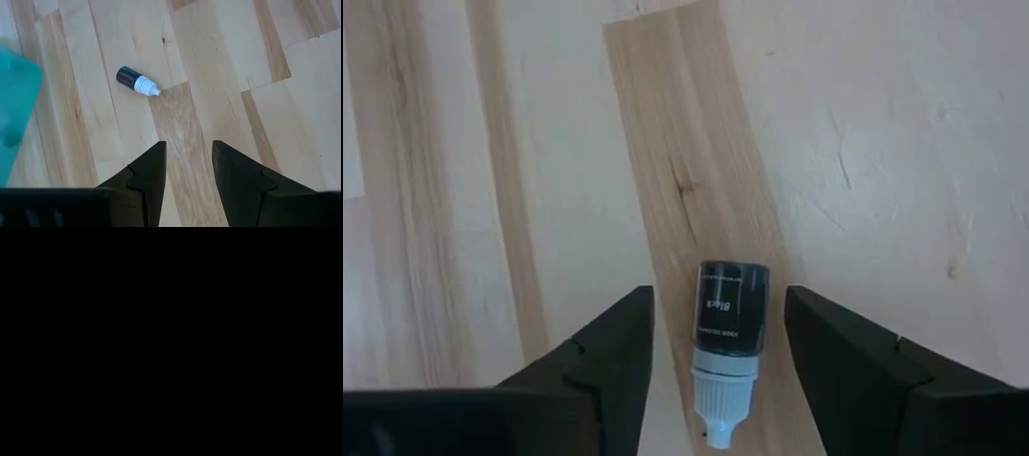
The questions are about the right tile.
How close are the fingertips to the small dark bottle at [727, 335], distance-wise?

1.0 centimeters.

